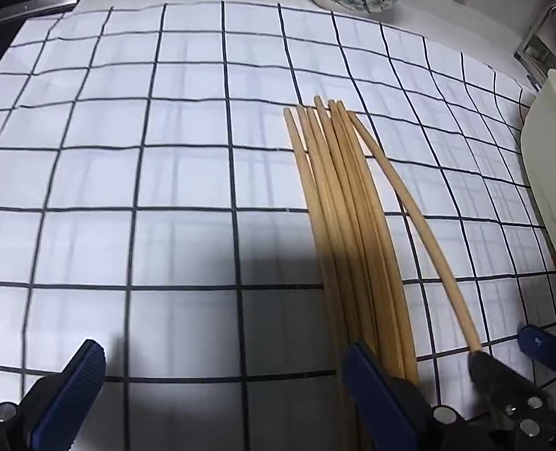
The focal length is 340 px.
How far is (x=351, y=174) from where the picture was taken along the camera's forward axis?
187 millimetres

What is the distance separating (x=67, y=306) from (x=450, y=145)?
10.52 inches

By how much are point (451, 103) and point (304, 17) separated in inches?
5.84

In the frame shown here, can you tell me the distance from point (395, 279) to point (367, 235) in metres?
0.026

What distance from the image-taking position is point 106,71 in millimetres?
191

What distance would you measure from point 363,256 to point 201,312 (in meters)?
0.083

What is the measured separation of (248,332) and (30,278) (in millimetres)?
102

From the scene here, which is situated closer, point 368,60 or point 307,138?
point 307,138

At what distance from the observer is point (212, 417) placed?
0.115 meters

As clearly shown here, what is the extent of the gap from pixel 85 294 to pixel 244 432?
0.089 meters

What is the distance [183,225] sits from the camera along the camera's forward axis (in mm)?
152

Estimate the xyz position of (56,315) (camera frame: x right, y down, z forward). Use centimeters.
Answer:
(-9.4, 3.7, 11.8)

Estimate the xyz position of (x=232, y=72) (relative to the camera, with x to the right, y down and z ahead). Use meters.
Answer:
(-0.028, -0.105, 0.211)

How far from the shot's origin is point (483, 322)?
16.6 cm

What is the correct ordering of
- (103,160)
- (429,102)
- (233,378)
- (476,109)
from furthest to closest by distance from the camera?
(476,109) > (429,102) > (103,160) > (233,378)

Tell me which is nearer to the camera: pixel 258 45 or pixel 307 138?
pixel 307 138

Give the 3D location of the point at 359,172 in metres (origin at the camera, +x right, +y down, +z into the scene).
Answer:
(0.048, -0.031, 0.191)

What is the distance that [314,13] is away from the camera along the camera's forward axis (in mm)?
254

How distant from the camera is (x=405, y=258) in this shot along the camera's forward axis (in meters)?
0.171

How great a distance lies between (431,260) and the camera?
17.5 centimetres

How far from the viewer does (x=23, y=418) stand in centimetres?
5.5

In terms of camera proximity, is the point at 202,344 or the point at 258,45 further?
the point at 258,45

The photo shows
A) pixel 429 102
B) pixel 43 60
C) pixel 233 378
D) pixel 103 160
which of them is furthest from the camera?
pixel 429 102
